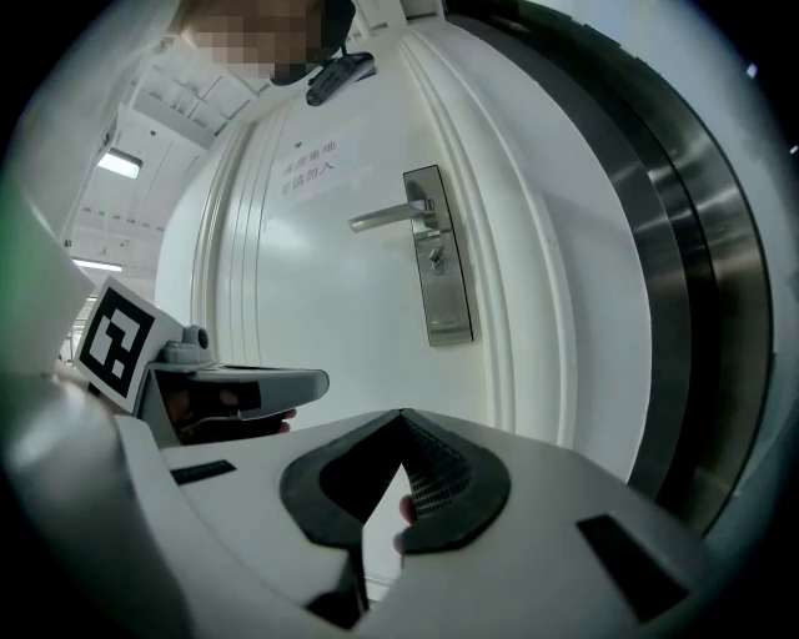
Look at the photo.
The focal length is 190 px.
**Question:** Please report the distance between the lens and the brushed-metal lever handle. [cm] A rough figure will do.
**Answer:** 26 centimeters.

